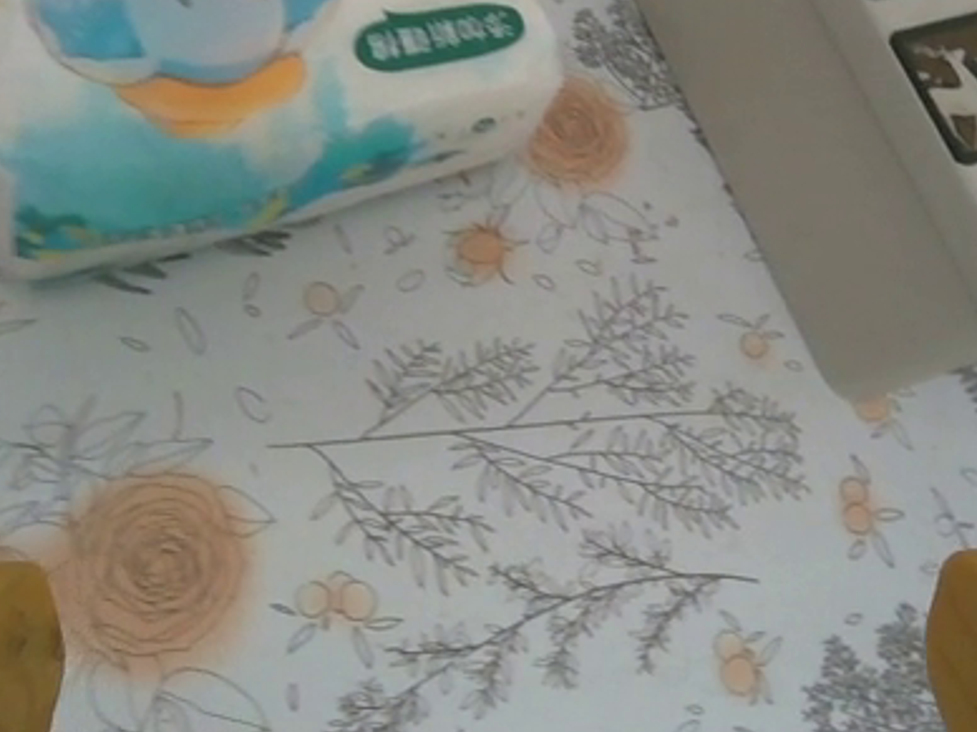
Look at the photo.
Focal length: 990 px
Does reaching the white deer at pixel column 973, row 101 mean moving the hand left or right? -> Right
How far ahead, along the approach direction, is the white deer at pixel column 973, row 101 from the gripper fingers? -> Around 17.4 cm
